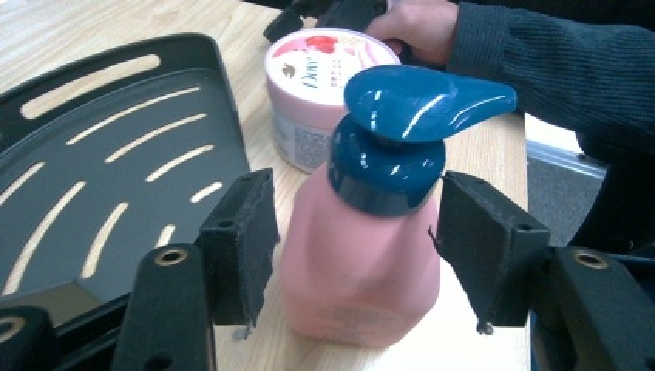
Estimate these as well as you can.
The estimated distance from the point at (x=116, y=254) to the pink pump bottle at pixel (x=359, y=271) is 17 centimeters.
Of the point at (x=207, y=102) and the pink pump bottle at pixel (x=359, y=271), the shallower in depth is the pink pump bottle at pixel (x=359, y=271).
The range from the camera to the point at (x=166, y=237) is 22 centimeters.
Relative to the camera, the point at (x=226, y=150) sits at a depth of 27 centimeters.
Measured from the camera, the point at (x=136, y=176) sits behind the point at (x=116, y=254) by 4 centimeters.
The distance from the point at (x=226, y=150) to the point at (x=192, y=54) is 12 centimeters.
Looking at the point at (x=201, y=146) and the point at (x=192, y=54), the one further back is the point at (x=192, y=54).
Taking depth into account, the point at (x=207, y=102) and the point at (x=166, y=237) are 14 centimeters apart.
